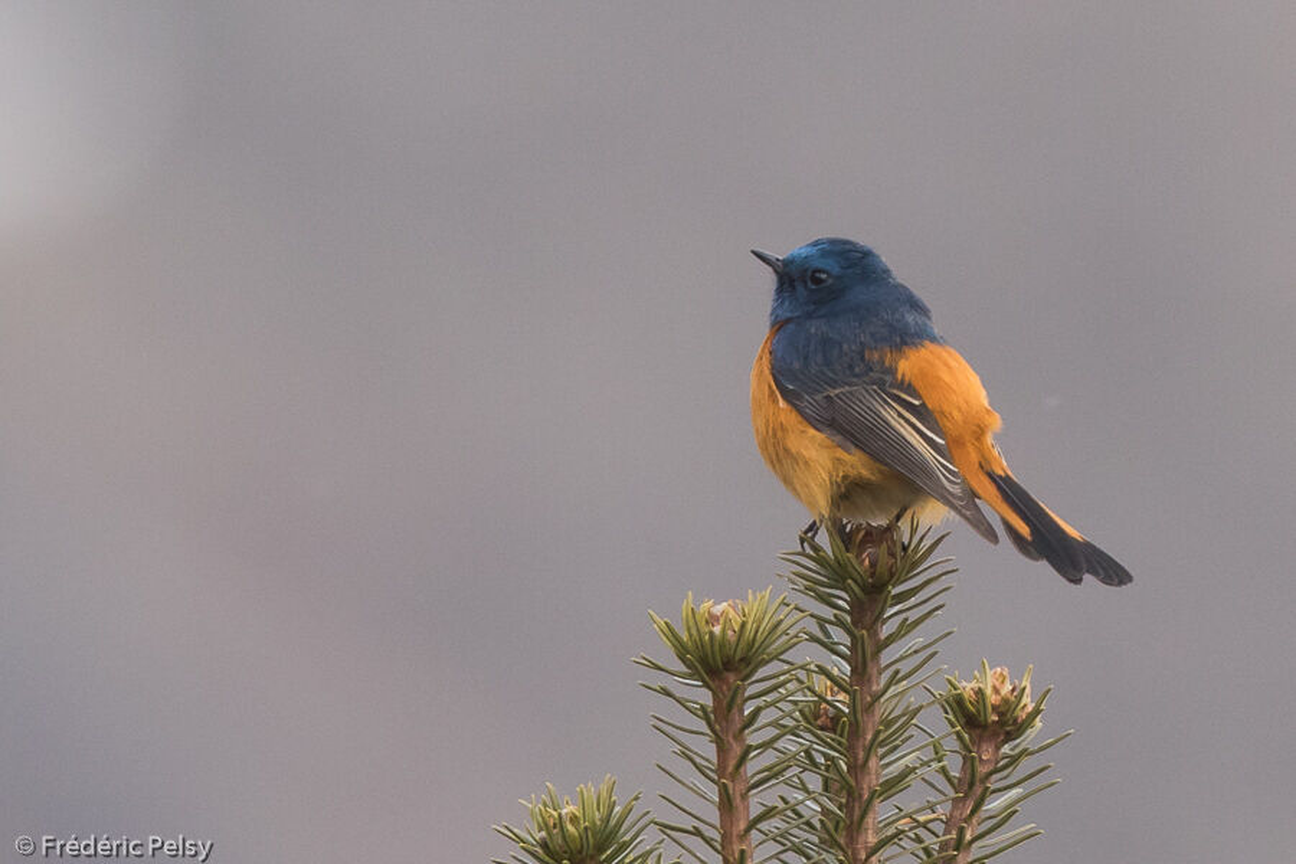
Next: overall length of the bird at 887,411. around 0.136 m
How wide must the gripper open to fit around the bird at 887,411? around 0.058 m
